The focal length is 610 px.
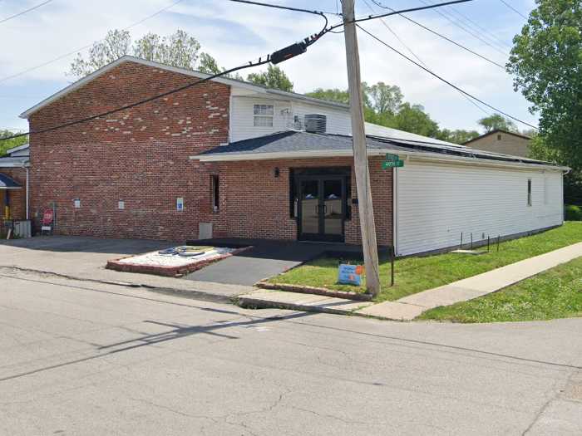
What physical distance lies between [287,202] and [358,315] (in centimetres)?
855

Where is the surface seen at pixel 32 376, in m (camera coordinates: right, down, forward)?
(-2.92, 1.79, 6.86)

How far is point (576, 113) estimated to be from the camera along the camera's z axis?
129 feet

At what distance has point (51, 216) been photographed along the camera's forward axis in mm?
27281

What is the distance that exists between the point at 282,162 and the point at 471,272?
23.0 ft

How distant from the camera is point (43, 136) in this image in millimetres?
27734

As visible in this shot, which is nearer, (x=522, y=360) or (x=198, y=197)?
(x=522, y=360)

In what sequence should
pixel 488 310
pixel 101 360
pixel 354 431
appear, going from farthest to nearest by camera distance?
pixel 488 310 > pixel 101 360 > pixel 354 431

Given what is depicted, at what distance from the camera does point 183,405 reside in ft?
19.4

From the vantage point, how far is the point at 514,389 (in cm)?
658

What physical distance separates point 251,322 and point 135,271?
690 centimetres

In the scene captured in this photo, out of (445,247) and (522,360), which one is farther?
(445,247)

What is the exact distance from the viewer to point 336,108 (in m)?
25.2

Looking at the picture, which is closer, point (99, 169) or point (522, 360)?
point (522, 360)

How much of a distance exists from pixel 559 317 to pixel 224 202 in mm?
12208

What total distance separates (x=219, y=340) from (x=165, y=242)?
14.8 m

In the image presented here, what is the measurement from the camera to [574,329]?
10.2 m

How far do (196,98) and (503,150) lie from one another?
42568 millimetres

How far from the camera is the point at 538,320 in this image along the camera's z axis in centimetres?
1124

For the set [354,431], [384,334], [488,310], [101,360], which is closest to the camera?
[354,431]

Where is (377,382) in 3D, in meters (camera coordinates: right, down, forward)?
(0.97, 1.85, 6.84)

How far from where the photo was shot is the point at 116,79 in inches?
995

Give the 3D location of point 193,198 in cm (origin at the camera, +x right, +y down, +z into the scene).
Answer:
(-372, -73, 2312)
